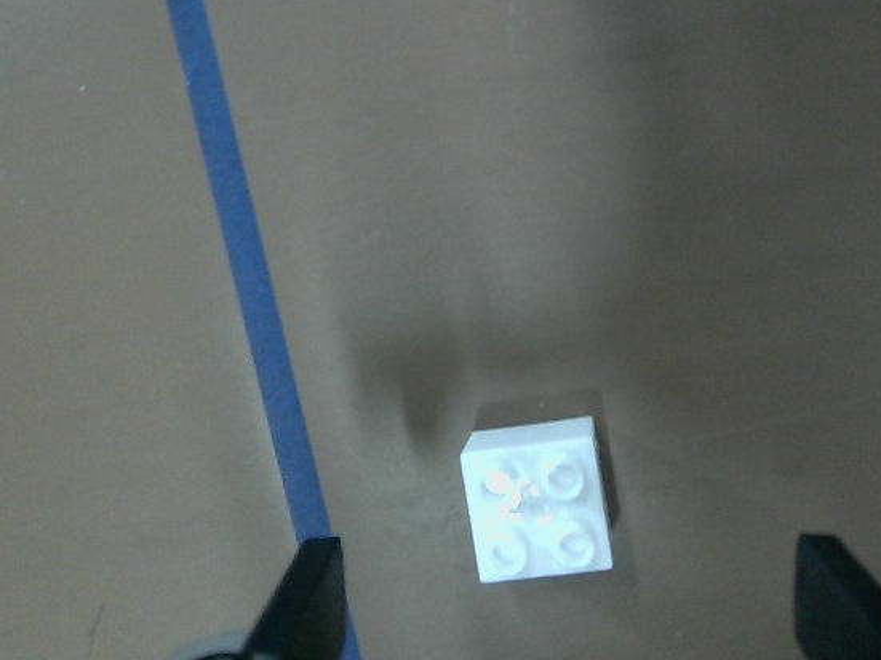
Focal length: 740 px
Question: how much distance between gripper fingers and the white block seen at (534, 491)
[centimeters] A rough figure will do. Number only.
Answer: 2

